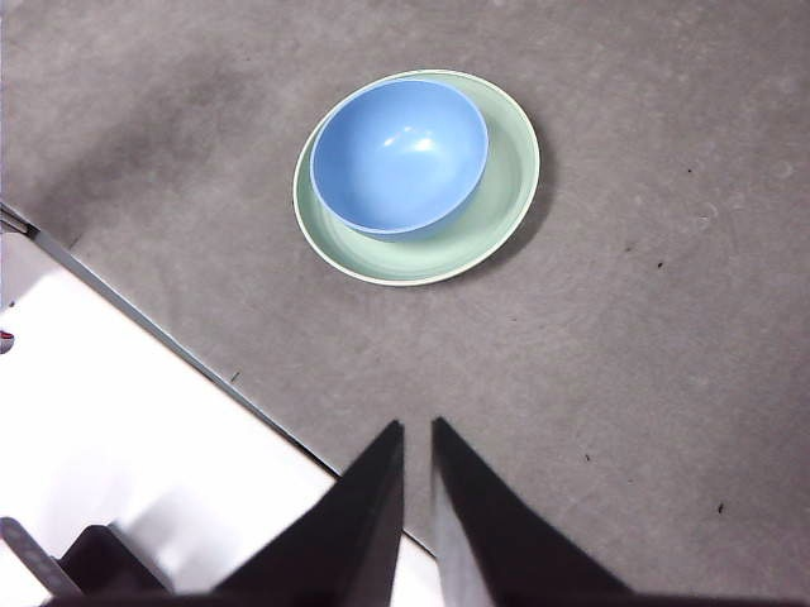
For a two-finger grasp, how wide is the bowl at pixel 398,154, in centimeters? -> 13.3 cm
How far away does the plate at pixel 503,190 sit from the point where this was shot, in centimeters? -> 44.9 cm
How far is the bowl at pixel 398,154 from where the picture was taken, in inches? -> 18.6 in
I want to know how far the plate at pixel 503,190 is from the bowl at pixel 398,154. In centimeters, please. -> 9.3 cm
